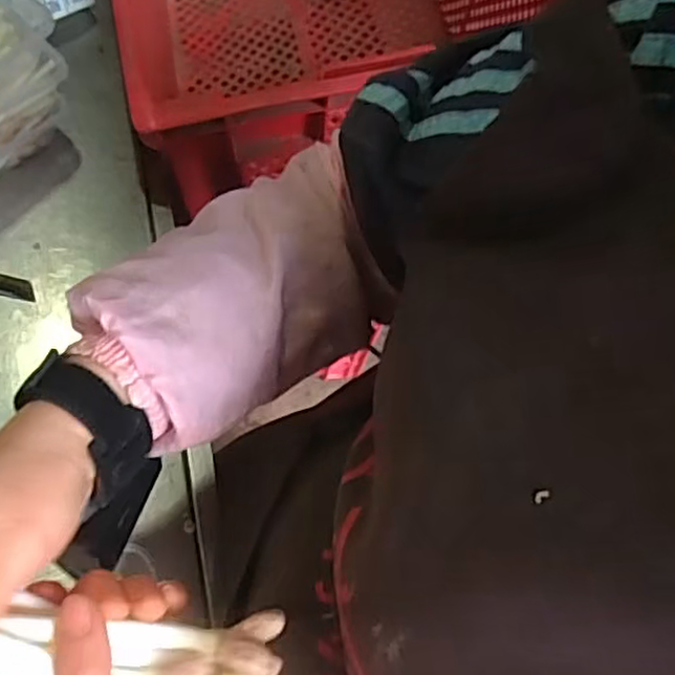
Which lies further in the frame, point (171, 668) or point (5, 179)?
point (5, 179)

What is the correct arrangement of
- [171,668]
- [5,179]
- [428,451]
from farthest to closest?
[5,179] → [171,668] → [428,451]

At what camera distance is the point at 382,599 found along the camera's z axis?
23.1 cm

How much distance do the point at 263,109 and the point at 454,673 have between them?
462 mm

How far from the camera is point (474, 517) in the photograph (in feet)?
0.71

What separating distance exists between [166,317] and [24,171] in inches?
15.03

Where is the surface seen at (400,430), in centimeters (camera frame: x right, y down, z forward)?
(1.7, 2.8, 24.0)

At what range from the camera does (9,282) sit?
536mm

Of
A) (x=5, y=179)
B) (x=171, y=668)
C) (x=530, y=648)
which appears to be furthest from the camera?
(x=5, y=179)

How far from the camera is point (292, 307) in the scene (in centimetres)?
34.1

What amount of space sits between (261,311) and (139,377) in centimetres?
6.3

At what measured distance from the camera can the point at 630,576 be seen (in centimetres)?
19.4

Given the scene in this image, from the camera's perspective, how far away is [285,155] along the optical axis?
2.165 ft

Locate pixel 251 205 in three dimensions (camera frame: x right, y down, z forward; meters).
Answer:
(-0.043, -0.063, 0.342)

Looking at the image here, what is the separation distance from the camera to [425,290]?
0.26 m

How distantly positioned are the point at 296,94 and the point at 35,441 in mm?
402

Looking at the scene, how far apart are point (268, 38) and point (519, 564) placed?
955mm

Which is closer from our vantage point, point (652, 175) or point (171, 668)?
point (652, 175)

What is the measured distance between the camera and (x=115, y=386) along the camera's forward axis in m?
0.29

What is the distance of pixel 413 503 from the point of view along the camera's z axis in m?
0.23

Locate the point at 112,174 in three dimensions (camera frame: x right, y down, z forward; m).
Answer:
(-0.204, -0.149, 0.617)

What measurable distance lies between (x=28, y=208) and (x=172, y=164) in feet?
0.46

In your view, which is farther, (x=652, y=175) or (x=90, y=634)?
(x=90, y=634)
